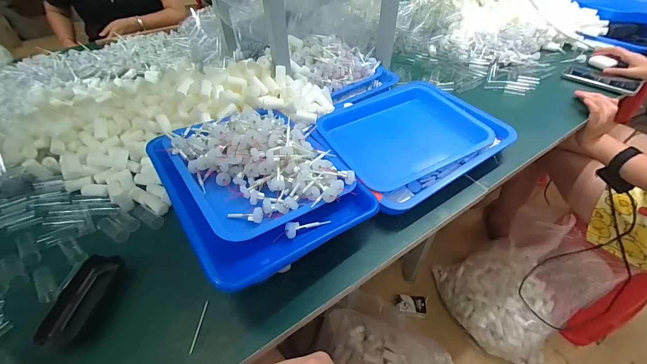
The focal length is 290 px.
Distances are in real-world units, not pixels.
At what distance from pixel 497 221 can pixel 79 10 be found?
6.360ft

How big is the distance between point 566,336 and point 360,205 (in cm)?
100.9

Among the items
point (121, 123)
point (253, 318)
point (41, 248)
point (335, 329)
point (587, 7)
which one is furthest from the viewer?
point (587, 7)

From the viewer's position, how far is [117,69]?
0.827 metres

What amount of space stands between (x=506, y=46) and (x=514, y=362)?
3.246 feet

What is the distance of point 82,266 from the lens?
0.388 m

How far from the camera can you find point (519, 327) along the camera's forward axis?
2.898ft

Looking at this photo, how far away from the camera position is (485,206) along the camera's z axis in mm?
1390

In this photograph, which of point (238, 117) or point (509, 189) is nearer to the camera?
point (238, 117)

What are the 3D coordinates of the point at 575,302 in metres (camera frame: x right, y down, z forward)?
(0.731, 0.348, 0.832)

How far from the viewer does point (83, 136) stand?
1.857ft

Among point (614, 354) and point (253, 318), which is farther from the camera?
point (614, 354)

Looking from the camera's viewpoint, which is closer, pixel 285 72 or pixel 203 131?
pixel 203 131

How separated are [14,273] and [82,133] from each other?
0.955 ft

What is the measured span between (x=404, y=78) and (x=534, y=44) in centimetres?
44.9

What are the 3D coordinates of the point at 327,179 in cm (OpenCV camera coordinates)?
(0.6, -0.3, 43.0)

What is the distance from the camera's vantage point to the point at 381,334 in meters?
0.806

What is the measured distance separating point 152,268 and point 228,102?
32.9 cm

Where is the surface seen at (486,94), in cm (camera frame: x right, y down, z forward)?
(41.5, -22.3, 73.3)

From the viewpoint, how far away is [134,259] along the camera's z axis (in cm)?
40.7

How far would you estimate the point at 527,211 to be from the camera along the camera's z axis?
82.0 cm

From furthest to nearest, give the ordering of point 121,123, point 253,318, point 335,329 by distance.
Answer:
point 335,329, point 121,123, point 253,318

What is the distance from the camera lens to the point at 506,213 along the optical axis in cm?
113.5
